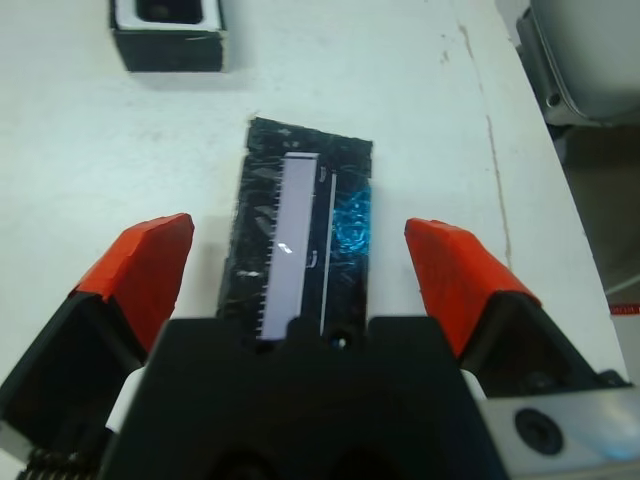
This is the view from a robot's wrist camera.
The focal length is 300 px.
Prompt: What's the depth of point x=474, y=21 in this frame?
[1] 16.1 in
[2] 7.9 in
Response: [2]

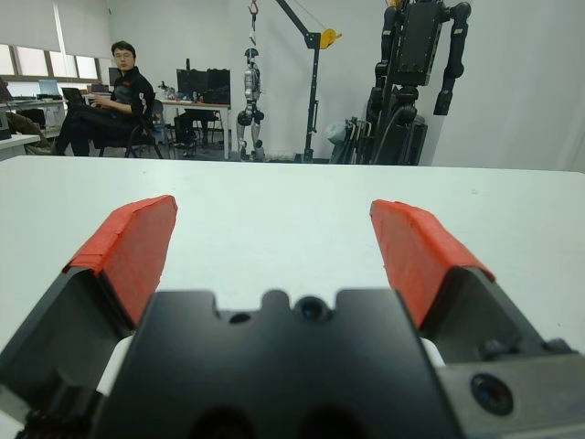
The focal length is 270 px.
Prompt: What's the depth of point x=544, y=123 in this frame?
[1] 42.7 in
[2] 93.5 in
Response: [2]

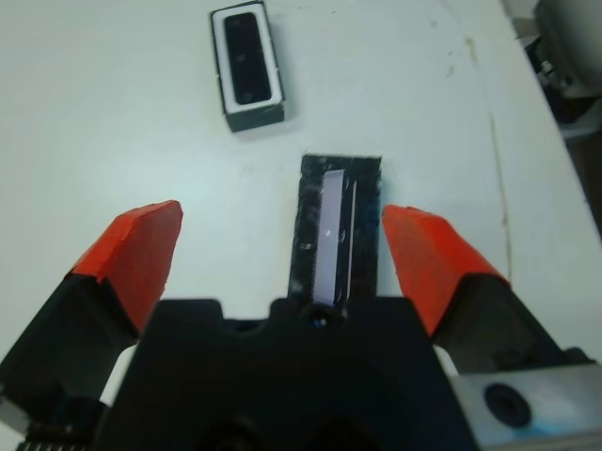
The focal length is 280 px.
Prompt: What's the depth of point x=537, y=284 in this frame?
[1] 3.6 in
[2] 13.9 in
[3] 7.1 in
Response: [3]

